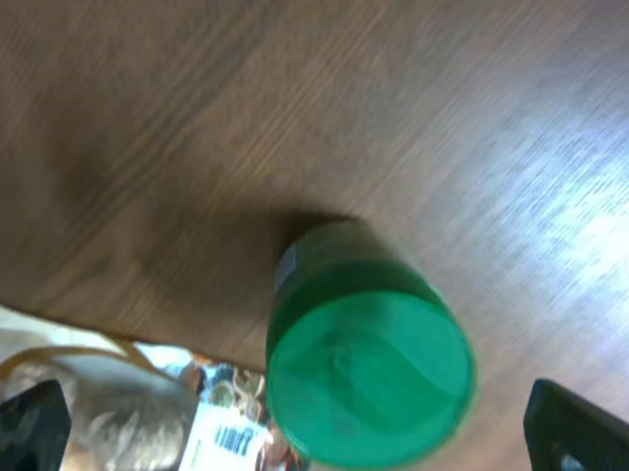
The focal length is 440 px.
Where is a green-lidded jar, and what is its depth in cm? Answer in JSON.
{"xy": [372, 357], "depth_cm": 13.1}
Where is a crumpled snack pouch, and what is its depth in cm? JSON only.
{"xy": [76, 379], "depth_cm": 20.5}
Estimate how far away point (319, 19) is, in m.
0.178
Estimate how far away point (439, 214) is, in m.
0.204
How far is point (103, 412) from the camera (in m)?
0.199
